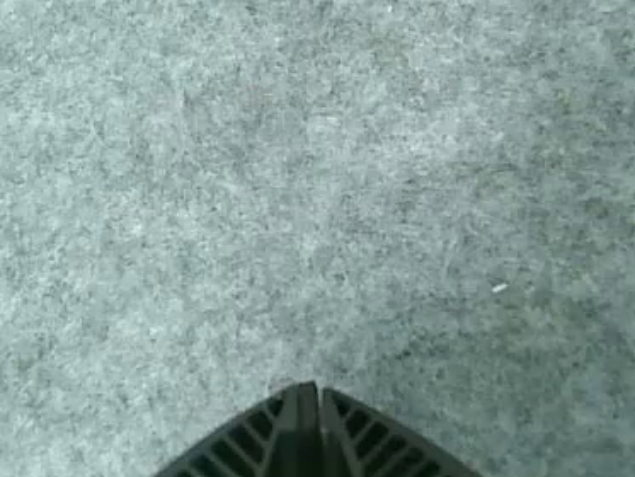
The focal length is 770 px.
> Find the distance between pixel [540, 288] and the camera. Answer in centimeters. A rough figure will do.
~16 centimeters
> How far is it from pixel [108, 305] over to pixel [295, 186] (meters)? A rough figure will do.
~0.05 meters
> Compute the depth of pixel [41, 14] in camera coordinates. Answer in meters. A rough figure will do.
~0.21 meters
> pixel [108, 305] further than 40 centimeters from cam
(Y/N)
N
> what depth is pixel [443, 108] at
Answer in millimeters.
~172 millimeters
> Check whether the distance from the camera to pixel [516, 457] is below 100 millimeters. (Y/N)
N
